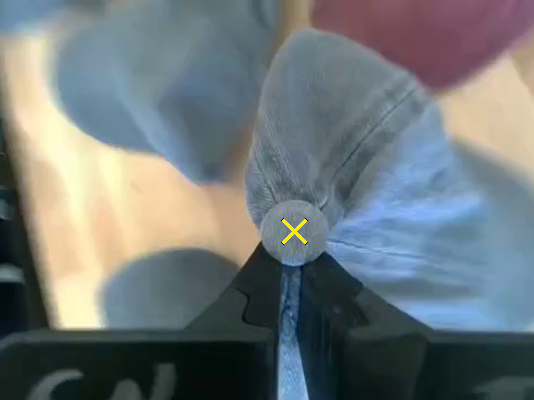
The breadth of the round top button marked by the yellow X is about 17 mm.
